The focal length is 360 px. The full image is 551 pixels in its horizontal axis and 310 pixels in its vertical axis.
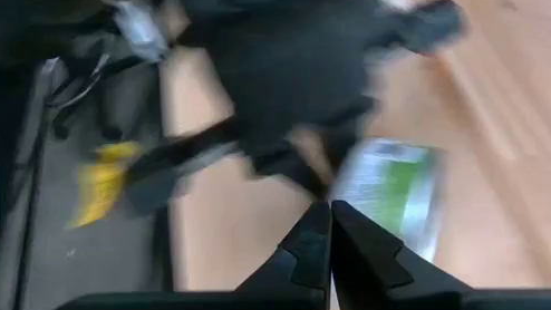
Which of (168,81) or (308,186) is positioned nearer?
(308,186)

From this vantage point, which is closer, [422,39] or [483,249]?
[422,39]

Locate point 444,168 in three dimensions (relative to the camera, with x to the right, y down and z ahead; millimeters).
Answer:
(100, 8, 207)

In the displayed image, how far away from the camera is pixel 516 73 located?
0.683 ft

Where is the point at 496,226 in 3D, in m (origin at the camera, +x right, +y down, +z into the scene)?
(0.118, 0.038, 0.184)

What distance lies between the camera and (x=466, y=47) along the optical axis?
0.752ft

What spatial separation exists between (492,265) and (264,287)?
169 mm

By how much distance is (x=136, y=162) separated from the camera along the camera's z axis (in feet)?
0.54

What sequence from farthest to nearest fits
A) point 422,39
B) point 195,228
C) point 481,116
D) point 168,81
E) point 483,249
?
1. point 168,81
2. point 195,228
3. point 481,116
4. point 483,249
5. point 422,39

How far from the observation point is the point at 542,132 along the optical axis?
0.19 meters

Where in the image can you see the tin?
(392, 193)

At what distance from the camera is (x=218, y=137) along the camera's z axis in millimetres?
171

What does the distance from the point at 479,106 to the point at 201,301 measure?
0.22m

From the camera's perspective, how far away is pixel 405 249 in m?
0.07

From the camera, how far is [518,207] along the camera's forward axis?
0.18 m

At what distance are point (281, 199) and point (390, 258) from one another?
18.2 cm

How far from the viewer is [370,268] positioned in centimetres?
6.5

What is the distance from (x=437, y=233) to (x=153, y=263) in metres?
0.20
